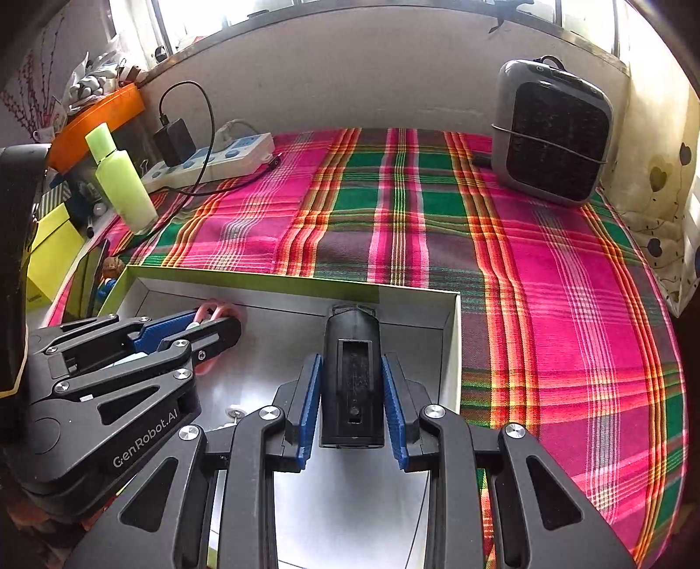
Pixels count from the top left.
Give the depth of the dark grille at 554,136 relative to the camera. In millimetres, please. Looks like 146 mm.
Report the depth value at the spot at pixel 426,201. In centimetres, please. The camera is 21.3 cm from the spot at pixel 426,201.
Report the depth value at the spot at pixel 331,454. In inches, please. 4.4 in, roughly.
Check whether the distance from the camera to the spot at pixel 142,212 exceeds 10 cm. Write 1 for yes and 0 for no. 1
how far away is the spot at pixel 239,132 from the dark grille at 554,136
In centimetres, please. Around 39.4 cm.
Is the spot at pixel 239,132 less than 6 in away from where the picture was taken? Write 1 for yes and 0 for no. 0
